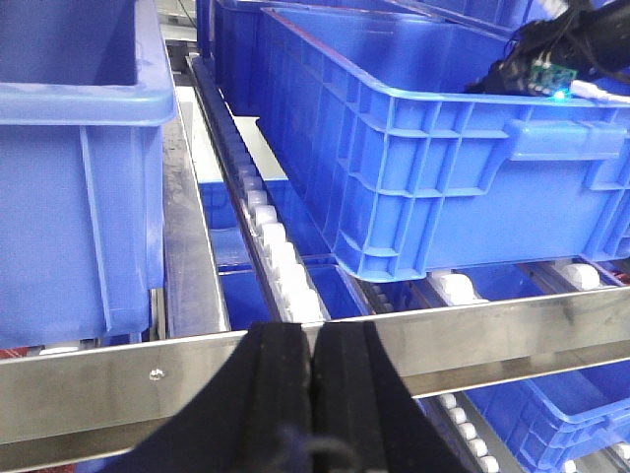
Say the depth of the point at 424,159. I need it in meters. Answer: 0.359 m
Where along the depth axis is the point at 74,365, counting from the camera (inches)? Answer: 10.8 in
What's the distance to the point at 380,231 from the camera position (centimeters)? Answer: 39.1 cm
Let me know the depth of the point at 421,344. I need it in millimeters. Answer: 370 mm
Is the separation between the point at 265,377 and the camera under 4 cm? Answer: nope
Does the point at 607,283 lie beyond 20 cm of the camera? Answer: yep
